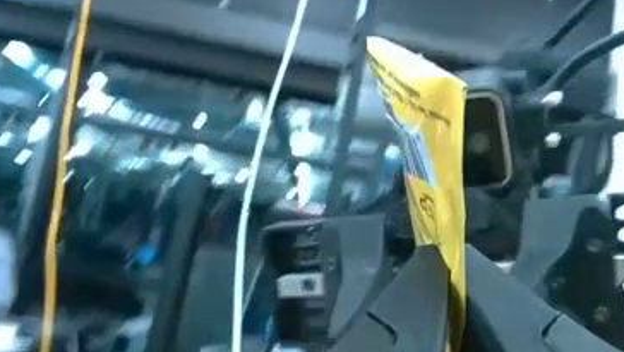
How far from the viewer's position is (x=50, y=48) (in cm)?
342.8

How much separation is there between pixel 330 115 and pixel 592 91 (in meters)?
3.13

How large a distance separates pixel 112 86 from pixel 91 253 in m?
0.98

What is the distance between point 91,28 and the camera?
3347 mm

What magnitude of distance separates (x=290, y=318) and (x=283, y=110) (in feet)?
10.45

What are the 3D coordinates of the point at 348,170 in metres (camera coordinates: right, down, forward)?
(0.233, -0.031, 3.346)

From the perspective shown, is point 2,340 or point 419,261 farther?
point 2,340

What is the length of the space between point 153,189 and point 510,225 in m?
3.40

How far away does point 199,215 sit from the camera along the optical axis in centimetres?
104.6

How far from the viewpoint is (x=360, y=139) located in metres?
3.34

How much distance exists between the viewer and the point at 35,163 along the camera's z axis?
135.27 inches

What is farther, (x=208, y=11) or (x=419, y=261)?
(x=208, y=11)

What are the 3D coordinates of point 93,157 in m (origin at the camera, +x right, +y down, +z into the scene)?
(-1.264, -0.112, 3.493)

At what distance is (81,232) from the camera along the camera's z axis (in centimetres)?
345.4

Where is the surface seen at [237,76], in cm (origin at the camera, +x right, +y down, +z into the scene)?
(-41.9, -58.2, 334.7)

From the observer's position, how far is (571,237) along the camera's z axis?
0.19 metres

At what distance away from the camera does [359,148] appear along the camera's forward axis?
3344mm

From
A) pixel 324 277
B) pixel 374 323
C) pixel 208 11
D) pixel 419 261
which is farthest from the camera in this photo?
pixel 208 11

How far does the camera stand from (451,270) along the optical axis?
0.283 feet

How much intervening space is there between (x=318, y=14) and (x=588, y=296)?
328.2cm

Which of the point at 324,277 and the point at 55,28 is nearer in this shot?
the point at 324,277

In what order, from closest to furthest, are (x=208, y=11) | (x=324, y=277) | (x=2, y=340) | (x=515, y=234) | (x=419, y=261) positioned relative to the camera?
1. (x=419, y=261)
2. (x=515, y=234)
3. (x=324, y=277)
4. (x=2, y=340)
5. (x=208, y=11)

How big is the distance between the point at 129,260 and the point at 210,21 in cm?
146.3
